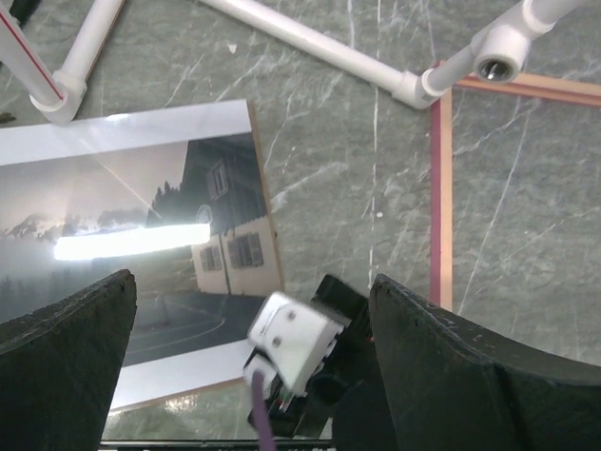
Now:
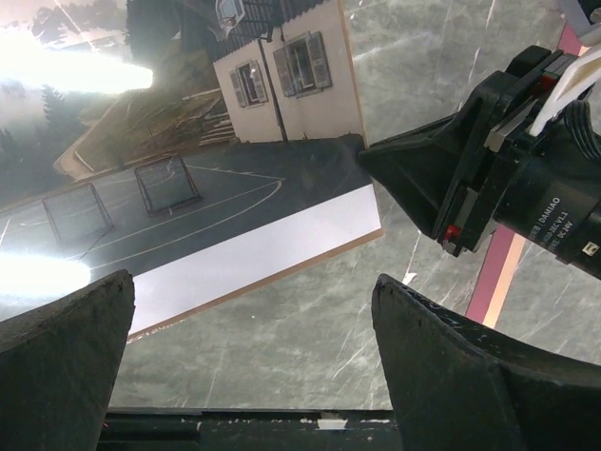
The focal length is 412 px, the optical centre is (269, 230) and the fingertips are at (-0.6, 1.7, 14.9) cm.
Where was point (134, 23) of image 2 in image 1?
[150, 221]
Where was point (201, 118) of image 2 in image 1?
[179, 274]
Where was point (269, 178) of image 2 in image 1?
[216, 317]
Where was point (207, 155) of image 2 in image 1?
[179, 297]
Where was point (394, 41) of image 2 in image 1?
[306, 241]
